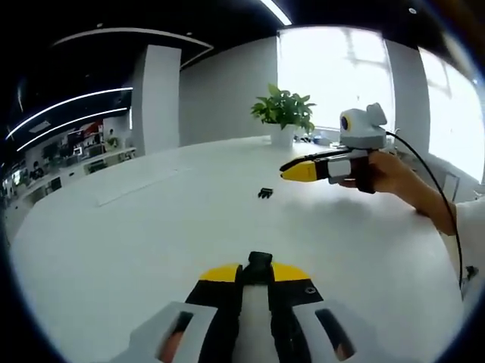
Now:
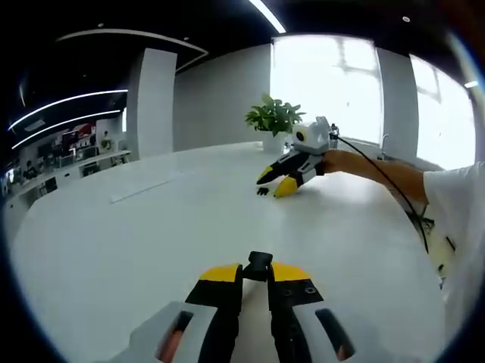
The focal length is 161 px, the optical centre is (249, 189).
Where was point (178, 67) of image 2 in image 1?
[183, 63]
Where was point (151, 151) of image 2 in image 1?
[158, 147]
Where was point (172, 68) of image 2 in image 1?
[176, 64]
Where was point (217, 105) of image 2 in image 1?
[224, 100]
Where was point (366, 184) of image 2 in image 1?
hidden
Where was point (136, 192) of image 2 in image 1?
[126, 194]
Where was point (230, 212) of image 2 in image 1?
[225, 222]
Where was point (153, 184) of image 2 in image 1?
[145, 184]
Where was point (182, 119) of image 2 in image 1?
[188, 115]
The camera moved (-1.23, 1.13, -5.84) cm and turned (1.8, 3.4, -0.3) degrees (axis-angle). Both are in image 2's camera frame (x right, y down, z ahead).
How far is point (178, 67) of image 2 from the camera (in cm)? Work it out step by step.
Same point in image 1: (183, 63)
Lens distortion: too large to triangulate
Depth by eye ≈ 264.7 cm
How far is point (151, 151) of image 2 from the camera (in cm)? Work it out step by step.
Same point in image 1: (158, 147)
Lens distortion: too large to triangulate
Depth by eye ≈ 225.8 cm
